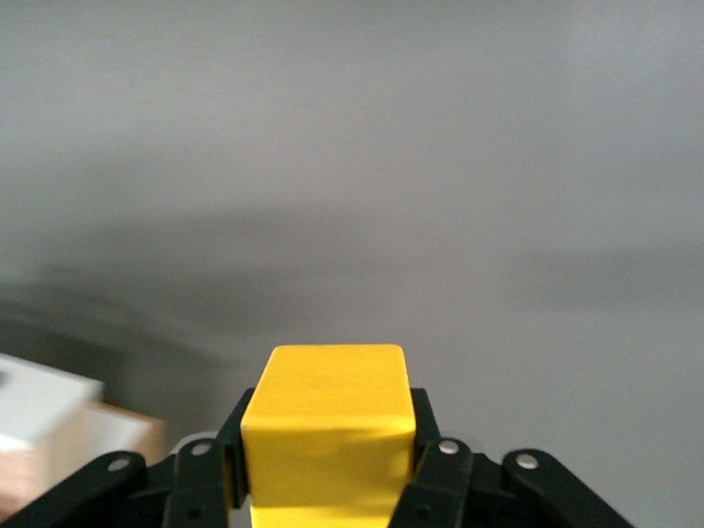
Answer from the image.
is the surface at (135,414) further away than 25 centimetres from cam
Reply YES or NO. YES
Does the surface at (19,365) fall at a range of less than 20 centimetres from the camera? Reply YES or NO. NO
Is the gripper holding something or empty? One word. Holding
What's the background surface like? A plain grey surface
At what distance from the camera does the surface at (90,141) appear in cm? 41.4 centimetres
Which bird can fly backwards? The hummingbird
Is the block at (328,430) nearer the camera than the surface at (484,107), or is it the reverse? The block at (328,430)
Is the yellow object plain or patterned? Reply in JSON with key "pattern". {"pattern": "plain"}
